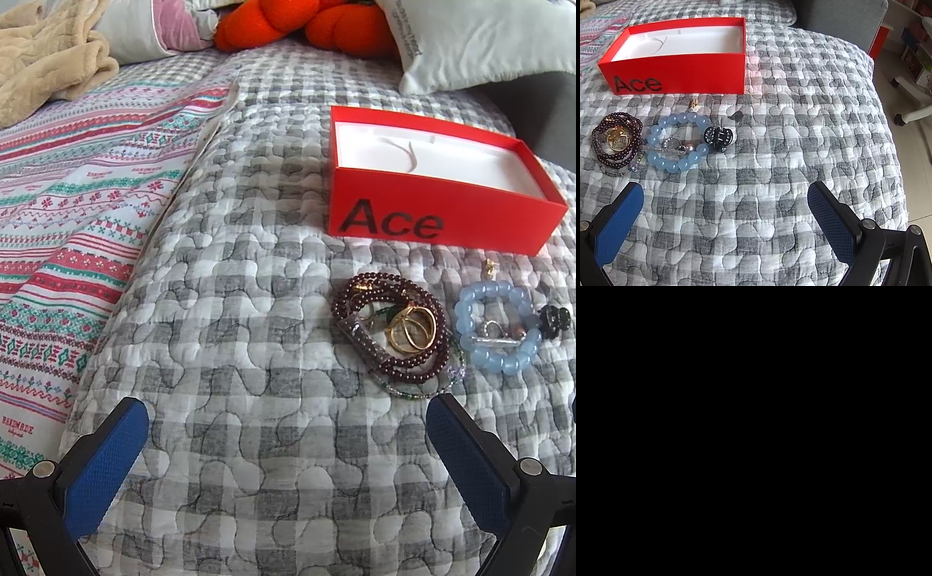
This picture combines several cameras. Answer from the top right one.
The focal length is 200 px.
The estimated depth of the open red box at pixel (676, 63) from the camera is one hundred seventy-seven millimetres.
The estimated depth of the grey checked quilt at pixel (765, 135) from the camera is one hundred ninety-seven millimetres.
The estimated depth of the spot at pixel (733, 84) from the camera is two hundred nine millimetres.
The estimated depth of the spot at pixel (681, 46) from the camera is two hundred fourteen millimetres.
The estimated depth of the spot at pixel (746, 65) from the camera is two hundred fifty-five millimetres.
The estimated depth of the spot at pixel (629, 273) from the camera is one hundred eleven millimetres.
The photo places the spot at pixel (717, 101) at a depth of two hundred sixteen millimetres.
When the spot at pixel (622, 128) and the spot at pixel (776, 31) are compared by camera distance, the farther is the spot at pixel (776, 31).
